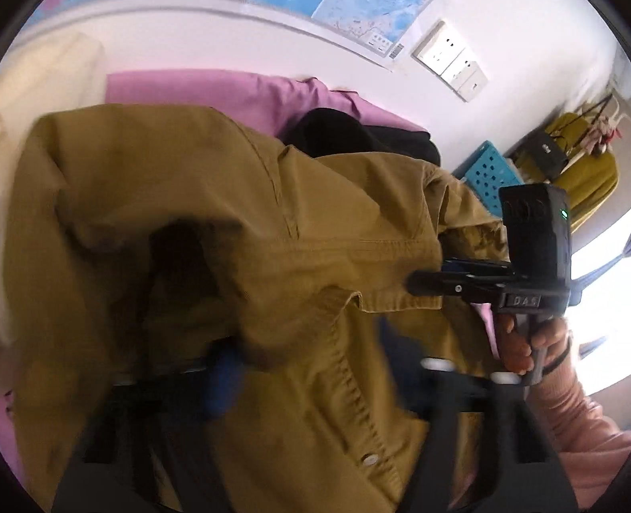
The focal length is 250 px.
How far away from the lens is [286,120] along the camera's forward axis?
11.45 inches

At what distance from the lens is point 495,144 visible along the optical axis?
627mm

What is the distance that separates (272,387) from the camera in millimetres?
144

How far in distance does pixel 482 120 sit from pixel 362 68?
43.3cm

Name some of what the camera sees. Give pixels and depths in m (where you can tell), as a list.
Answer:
- blue basket (490,177): 0.639 m
- pink bedsheet (195,93): 0.200 m
- large mustard button-up shirt (274,221)
- cream garment (34,97)
- black garment (334,129): 0.289 m

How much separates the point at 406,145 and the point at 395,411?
38.9 cm

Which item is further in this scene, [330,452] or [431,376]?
[330,452]

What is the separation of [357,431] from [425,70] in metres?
0.48

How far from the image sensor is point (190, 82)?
0.19 metres

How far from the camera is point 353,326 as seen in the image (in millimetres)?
194

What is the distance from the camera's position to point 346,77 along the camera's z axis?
0.28m

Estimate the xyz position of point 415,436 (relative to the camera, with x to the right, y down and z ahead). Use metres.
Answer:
(0.086, 0.155, 0.160)

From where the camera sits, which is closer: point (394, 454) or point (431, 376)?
point (431, 376)

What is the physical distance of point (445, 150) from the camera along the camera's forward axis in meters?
0.57

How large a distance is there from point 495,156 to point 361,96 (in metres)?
0.58

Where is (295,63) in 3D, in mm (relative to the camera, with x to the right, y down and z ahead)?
(-25, -239, 240)

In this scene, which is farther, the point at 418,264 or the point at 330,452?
the point at 418,264

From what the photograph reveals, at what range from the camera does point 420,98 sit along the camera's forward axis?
0.36 m
